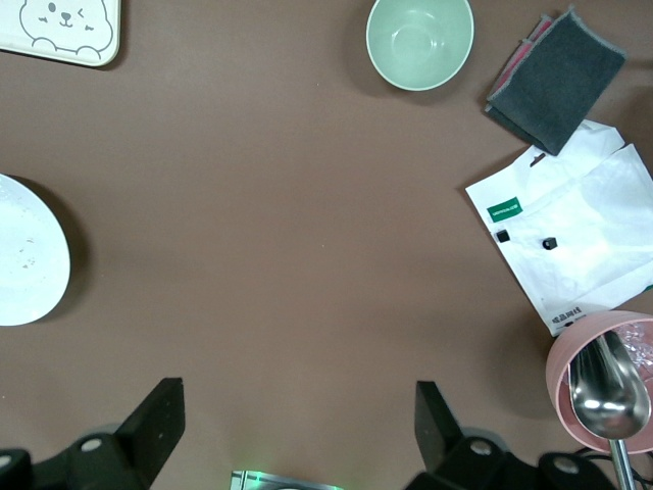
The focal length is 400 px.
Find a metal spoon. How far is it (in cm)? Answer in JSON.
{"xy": [610, 402], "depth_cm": 53.2}
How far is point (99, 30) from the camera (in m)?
0.49
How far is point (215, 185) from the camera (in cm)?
54.4
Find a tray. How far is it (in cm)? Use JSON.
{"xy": [71, 31], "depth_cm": 49.4}
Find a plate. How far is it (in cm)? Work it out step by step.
Position in the image: (35, 255)
Edges: (35, 194), (35, 320)
Apparent size = 320 - 194 = 126 px
True size: about 18.2 cm
Depth = focal length * true size / apparent size = 400 * 18.2 / 126 = 57.8 cm
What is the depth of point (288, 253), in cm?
56.5
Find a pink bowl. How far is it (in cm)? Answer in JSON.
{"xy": [595, 324], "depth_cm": 51.3}
